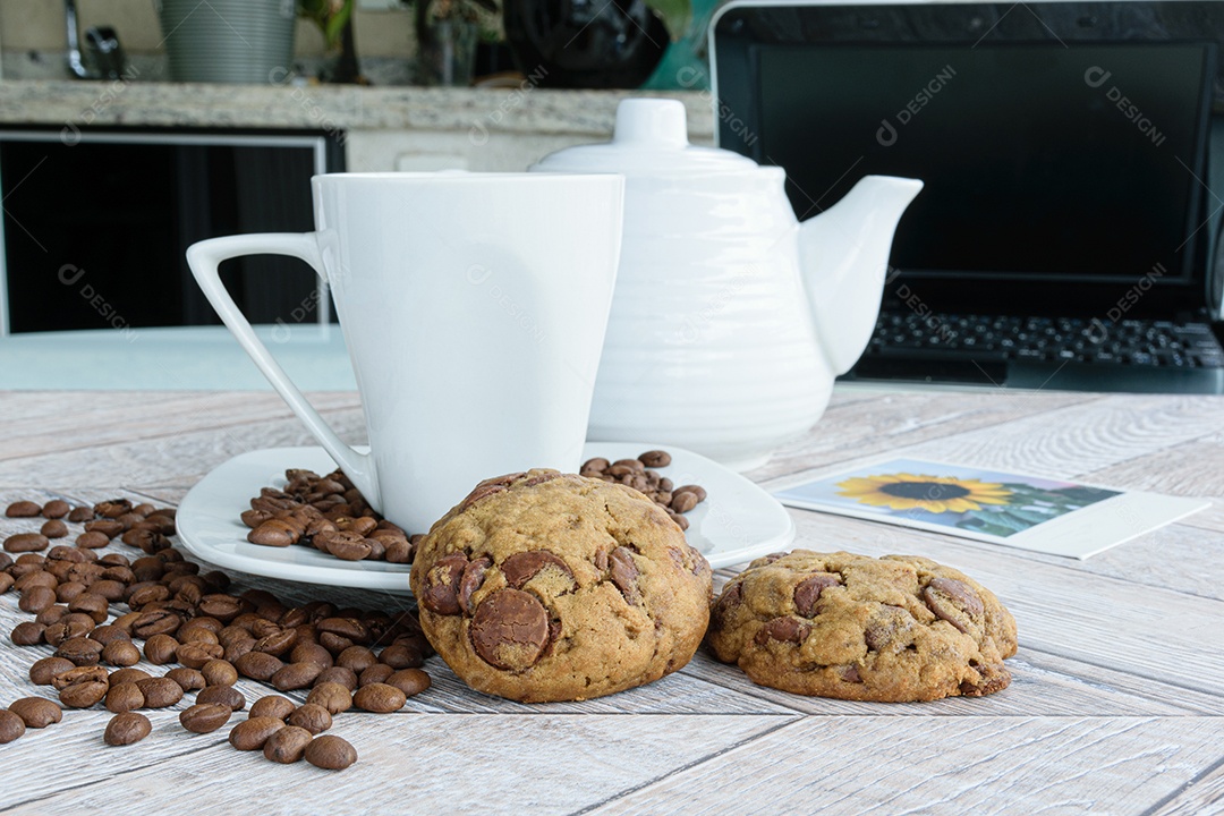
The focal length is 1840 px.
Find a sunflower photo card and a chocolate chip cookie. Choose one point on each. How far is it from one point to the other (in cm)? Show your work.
Sunflower photo card: at (991, 507), depth ≈ 52.0 cm
Chocolate chip cookie: at (861, 628), depth ≈ 39.3 cm
Offset across the image ≈ 5.7 cm
Depth offset = 52.0 - 39.3 = 12.7 cm
Distance = √(offset across the image² + depth offset²) = √(5.7² + 12.7²) = 13.9 cm
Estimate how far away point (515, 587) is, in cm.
39.0
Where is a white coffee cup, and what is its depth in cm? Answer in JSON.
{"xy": [452, 323], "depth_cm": 45.2}
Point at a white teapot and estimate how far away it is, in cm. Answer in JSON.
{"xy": [730, 290], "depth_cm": 56.0}
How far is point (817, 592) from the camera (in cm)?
40.4
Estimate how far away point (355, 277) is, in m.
0.457
